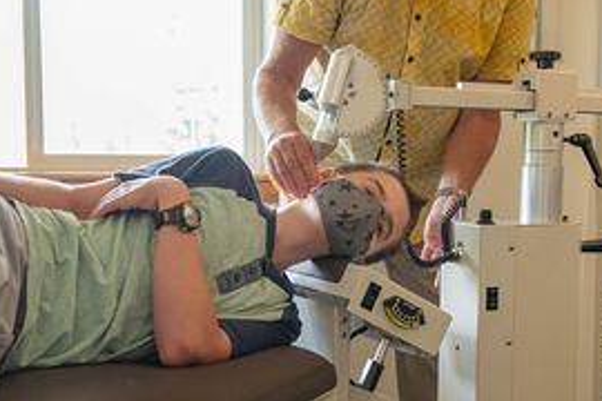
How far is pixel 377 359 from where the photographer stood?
1458mm

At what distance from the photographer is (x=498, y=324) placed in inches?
58.9

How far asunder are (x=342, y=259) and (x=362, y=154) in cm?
34

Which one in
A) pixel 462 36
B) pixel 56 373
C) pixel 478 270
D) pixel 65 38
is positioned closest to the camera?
pixel 56 373

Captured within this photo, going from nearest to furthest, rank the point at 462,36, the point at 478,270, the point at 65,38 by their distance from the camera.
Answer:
the point at 478,270
the point at 462,36
the point at 65,38

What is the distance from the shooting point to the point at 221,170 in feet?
5.24

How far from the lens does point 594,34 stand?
105 inches

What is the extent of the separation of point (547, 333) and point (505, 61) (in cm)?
62

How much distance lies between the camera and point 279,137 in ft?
5.29

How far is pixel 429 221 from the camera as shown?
163cm

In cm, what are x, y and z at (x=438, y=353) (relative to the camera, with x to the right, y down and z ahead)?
(24, 26, 149)

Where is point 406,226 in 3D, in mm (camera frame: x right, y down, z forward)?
(204, 50, 1667)

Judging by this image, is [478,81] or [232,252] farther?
[478,81]

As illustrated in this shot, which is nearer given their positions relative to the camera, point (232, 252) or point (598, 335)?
point (232, 252)

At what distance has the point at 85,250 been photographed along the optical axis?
4.47ft

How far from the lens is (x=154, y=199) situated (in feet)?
4.60

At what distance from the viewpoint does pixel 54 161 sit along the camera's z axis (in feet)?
7.55

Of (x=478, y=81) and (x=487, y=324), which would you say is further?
(x=478, y=81)

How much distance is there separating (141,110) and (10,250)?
1.19 metres

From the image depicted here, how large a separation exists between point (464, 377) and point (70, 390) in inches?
27.4

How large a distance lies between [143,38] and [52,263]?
122 centimetres

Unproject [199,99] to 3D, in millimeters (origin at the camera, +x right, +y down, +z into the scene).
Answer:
(-281, -282, 2473)

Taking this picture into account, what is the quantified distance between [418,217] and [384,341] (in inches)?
16.9
